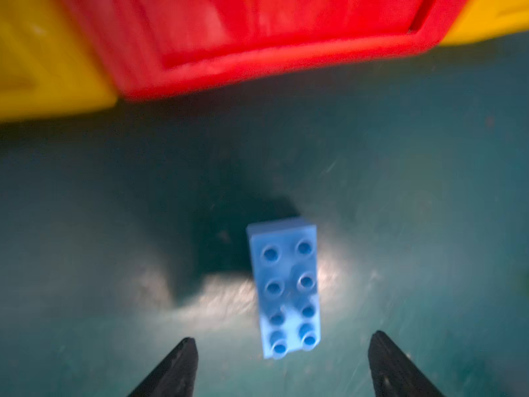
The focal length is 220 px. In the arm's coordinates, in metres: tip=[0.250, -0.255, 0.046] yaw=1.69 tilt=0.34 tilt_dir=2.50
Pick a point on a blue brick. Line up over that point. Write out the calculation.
Blue brick: at (284, 288)
Going straight down, the gripper lands at: (270, 317)
Offset right in the image ≈ 0.007 m
Offset up in the image ≈ 0.013 m
Image right, in the arm's axes = (cos(yaw), sin(yaw)) = (cos(1.69), sin(1.69)) = (-0.119, 0.993)
Image up, in the arm's axes = (-sin(yaw), cos(yaw)) = (-0.993, -0.119)
Move = offset right × image right + offset up × image up = 0.007 × (-0.119, 0.993) + 0.013 × (-0.993, -0.119) = (-0.014, 0.005) m
Goal = tip + move = (0.250, -0.255) + (-0.014, 0.005) = (0.236, -0.250) m
Distance to move = √((-0.014)² + 0.005²) = 0.015 m
Lined up before moving (within 0.02 m)? 0.015 < 0.02, so yes
